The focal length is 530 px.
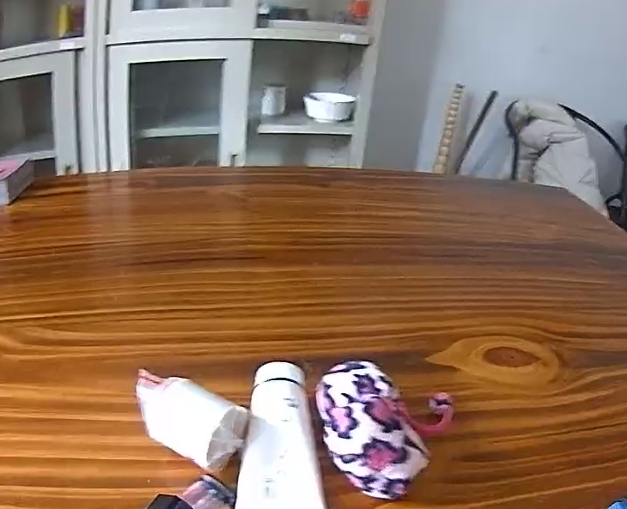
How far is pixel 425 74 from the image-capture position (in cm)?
198.2

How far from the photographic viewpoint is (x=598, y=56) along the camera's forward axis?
202.5 cm

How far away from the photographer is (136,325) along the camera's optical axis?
386 millimetres

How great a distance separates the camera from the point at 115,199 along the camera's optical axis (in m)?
0.620

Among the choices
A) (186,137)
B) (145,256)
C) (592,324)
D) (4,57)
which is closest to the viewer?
(592,324)

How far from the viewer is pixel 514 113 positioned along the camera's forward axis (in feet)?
6.185

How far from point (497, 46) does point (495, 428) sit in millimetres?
2019

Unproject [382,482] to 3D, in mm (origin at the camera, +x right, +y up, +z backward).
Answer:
(32, -110, -237)

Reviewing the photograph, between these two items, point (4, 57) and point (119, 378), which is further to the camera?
point (4, 57)

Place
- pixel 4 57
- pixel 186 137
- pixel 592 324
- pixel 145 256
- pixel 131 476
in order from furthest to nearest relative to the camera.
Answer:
pixel 186 137, pixel 4 57, pixel 145 256, pixel 592 324, pixel 131 476

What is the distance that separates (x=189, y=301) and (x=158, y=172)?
34.4 centimetres

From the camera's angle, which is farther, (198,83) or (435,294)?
(198,83)

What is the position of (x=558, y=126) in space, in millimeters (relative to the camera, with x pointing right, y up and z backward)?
(880, 506, -1781)

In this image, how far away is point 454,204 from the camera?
26.16 inches

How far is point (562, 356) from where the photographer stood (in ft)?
1.243

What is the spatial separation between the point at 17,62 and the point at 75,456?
58.79 inches

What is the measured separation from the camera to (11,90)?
1417 mm

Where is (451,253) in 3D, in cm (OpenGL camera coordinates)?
(14.0, 0.2, -53.0)

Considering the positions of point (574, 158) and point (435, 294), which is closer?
point (435, 294)

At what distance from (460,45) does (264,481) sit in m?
2.034

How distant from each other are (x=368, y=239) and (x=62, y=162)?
1319mm

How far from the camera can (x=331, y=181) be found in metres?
0.707

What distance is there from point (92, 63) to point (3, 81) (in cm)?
31.7
